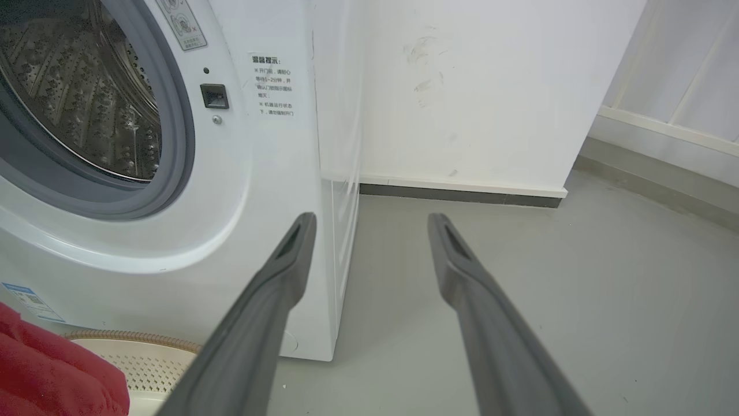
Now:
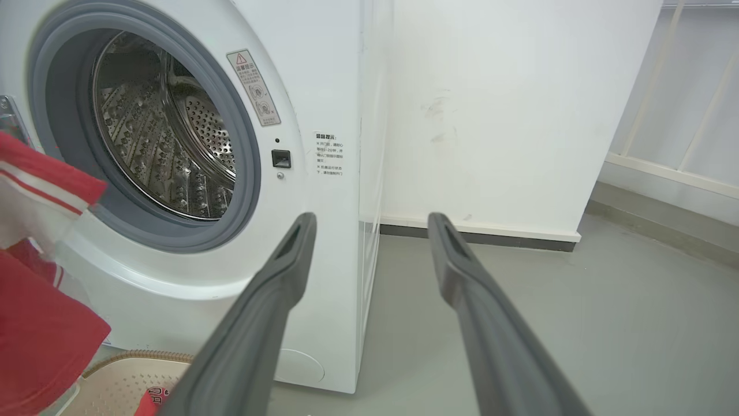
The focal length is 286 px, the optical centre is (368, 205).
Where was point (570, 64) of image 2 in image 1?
out of view
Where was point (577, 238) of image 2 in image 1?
[563, 194]
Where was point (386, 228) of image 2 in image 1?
[366, 188]
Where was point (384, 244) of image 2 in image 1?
[364, 205]
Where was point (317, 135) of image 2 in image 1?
[254, 58]
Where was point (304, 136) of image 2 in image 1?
[237, 61]
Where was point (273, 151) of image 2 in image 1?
[203, 86]
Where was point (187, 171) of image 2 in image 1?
[134, 127]
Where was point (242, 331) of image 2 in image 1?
on the gripper
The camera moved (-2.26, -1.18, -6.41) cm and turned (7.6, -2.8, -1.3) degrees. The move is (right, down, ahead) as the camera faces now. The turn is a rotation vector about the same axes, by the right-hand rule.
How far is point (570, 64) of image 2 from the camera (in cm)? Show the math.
Match in image 1: out of view, so can't triangulate
Depth by eye ≈ 75.6 cm
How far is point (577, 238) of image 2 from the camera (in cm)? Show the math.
Match in image 1: (563, 194)
Lens distortion: small
Without the rotation = (563, 194) rotated by (-7.6, 2.8, 1.3) degrees = (585, 237)
Parallax in x = 585 − 577 = 8 px, too small to triangulate
Depth by eye ≈ 96.1 cm
